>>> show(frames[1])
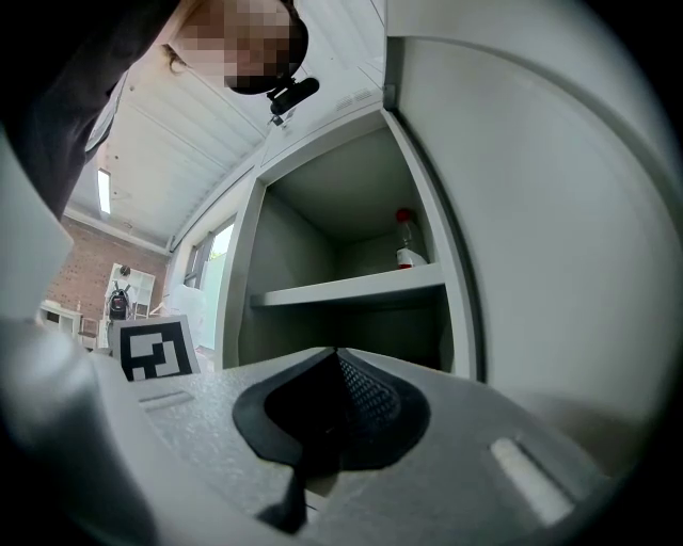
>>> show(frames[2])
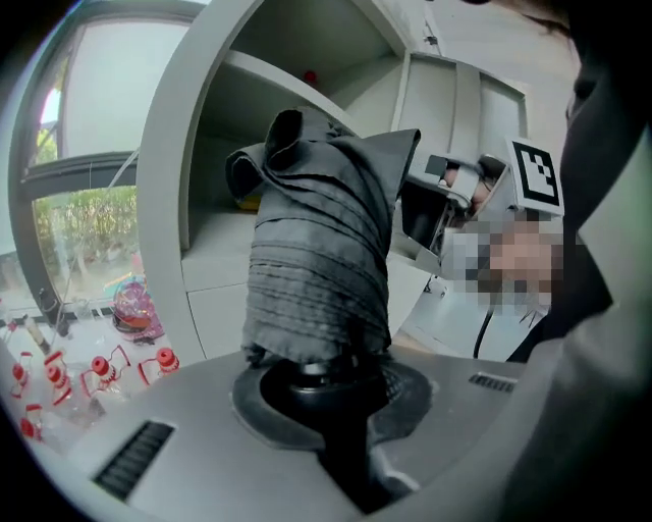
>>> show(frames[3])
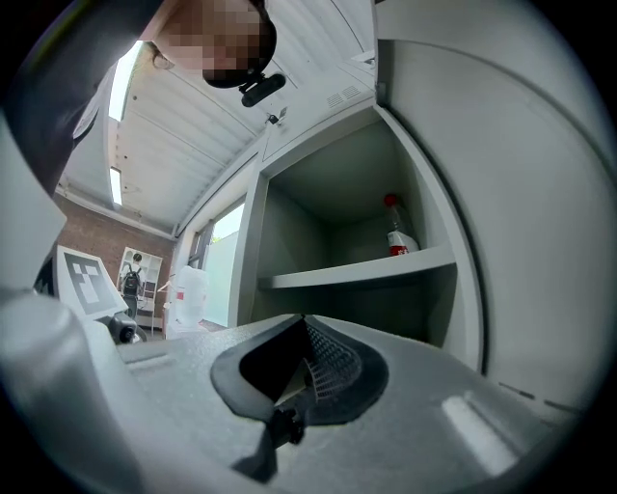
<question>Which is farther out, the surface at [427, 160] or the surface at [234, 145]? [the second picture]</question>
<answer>The surface at [234, 145].</answer>
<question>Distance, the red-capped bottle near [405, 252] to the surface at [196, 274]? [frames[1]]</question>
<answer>About 308.6 centimeters.</answer>
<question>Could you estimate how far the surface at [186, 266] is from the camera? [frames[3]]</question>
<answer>About 98.6 centimeters.</answer>
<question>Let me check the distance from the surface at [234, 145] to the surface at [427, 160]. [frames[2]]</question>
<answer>About 48.1 centimeters.</answer>
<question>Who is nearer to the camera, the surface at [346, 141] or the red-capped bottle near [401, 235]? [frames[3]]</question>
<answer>The surface at [346, 141].</answer>
